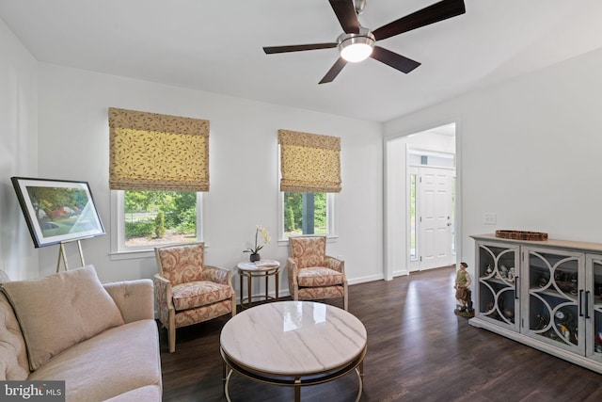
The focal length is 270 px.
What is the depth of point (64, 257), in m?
2.37
